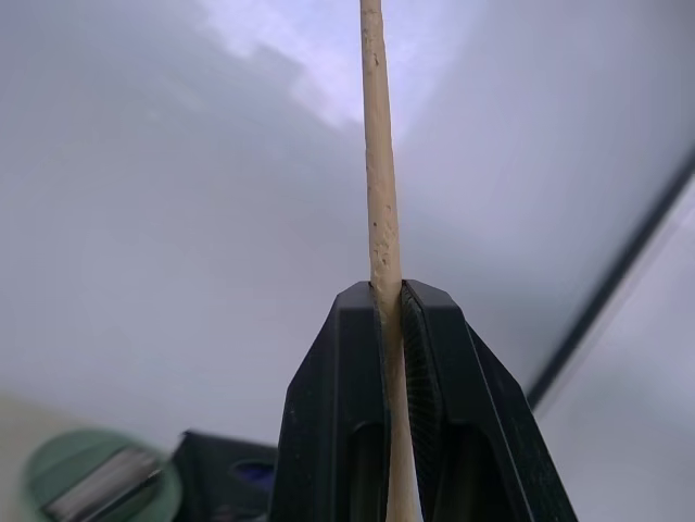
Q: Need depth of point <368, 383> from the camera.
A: Approximately 0.063 m.
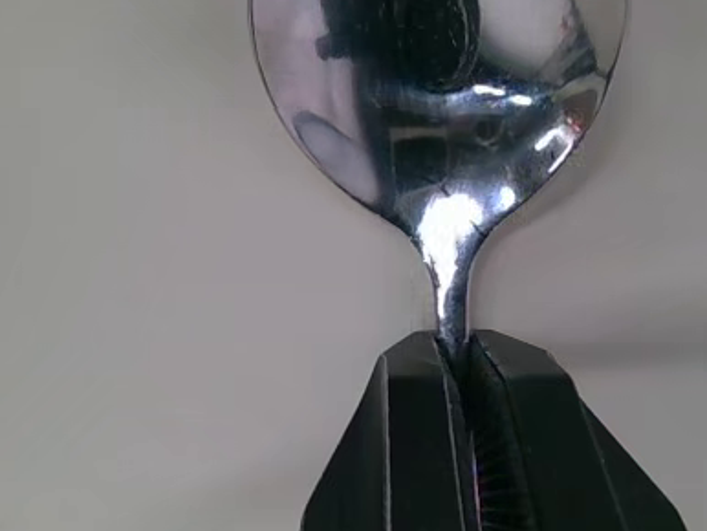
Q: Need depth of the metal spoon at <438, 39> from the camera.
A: Approximately 0.095 m.
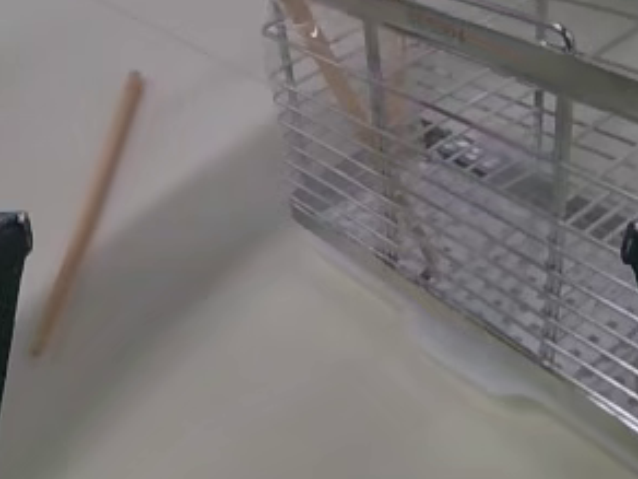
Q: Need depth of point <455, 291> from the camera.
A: Approximately 0.346 m.
